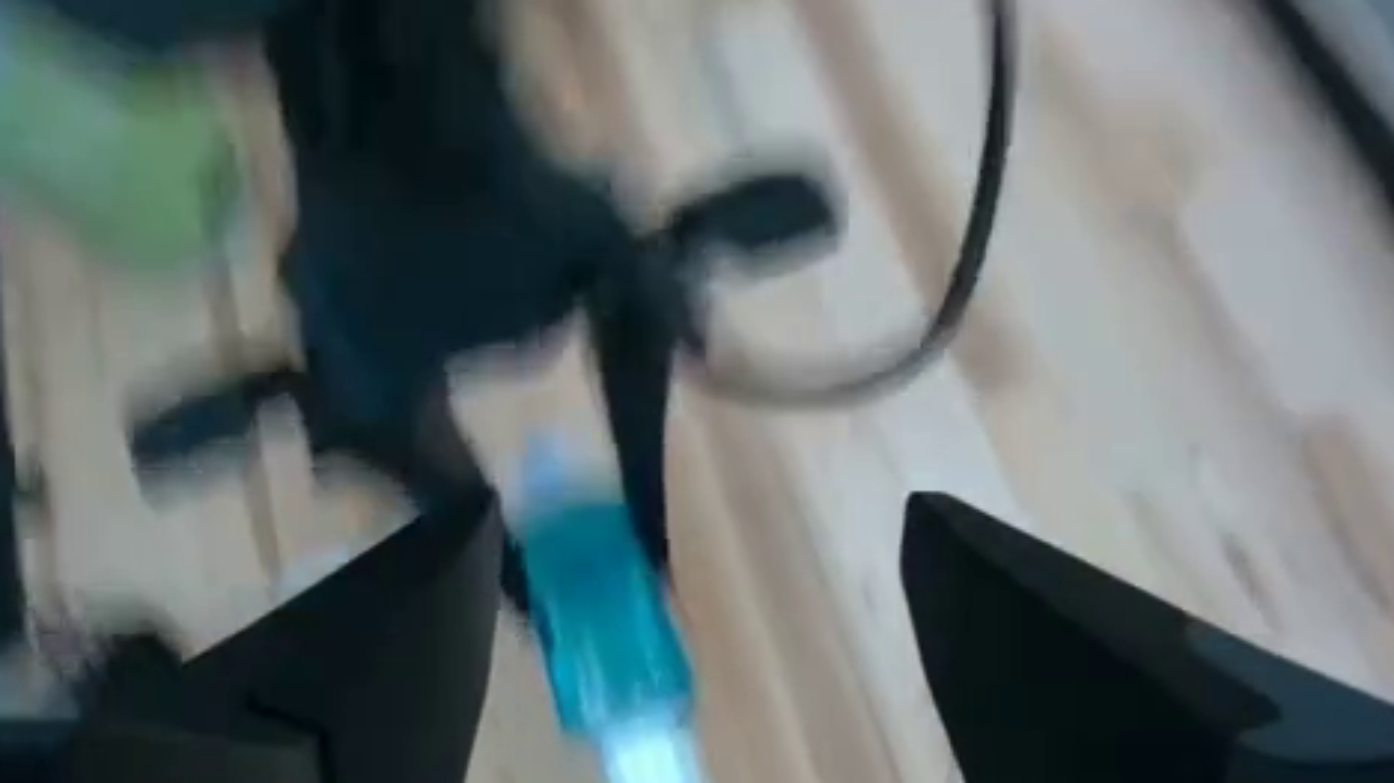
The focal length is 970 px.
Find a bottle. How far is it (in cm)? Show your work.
Pixel: (609, 629)
Edge pixels: (549, 678), (681, 640)
Size in the image = sqrt((681 - 549)**2 + (678 - 640)**2) = 137 px
Actual size ~ 3.4 cm
Depth = focal length * actual size / size in the image = 970 * 3.4 / 137 = 24.1 cm
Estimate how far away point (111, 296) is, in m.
0.556
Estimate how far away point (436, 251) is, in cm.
17.0
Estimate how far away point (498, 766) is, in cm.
44.5
